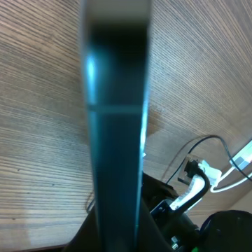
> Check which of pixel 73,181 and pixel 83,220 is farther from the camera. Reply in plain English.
Pixel 83,220 is more distant.
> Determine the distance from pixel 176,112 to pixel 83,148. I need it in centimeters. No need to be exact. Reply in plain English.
approx 15 cm
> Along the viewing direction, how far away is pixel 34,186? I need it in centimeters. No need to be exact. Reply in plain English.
Close to 31 cm.
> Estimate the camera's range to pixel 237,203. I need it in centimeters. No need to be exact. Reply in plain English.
I'd say 92 cm.
